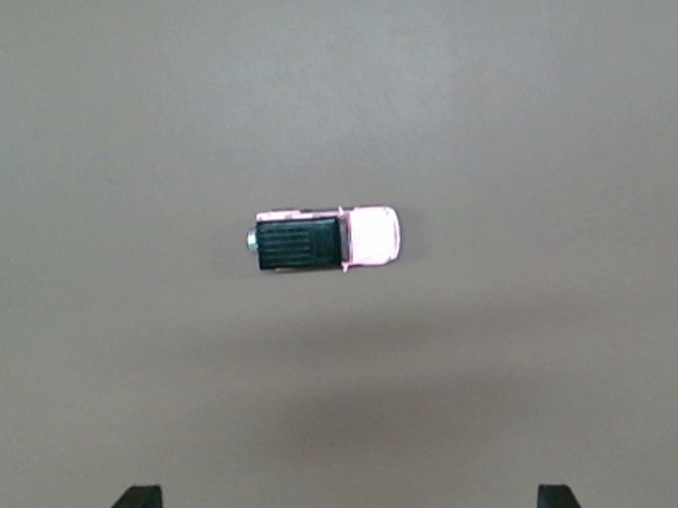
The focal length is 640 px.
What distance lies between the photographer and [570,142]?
0.561 metres

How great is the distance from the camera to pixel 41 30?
1.918ft

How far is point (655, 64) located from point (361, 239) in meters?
0.308

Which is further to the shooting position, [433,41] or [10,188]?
[10,188]

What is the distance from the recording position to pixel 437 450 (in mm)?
606

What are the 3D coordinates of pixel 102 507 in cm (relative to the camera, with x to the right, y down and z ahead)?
(-23.1, 24.9, 63.7)

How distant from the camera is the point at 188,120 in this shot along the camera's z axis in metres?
0.585

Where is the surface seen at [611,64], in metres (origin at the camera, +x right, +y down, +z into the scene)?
(0.245, -0.170, 0.550)

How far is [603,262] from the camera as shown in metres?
0.572

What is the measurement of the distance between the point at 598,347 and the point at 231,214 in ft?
1.203

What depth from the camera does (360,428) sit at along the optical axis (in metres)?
0.609

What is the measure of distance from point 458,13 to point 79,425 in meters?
0.524

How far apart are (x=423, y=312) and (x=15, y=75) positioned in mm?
427

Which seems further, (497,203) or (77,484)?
(77,484)

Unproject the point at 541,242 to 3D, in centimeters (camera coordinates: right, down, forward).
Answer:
(18.8, -1.1, 57.4)

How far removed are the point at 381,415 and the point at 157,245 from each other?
0.264 meters

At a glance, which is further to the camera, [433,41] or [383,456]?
[383,456]

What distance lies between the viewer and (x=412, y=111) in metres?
0.569

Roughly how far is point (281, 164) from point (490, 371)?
10.86 inches

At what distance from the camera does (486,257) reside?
0.580 meters

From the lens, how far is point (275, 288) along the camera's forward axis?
0.599 m
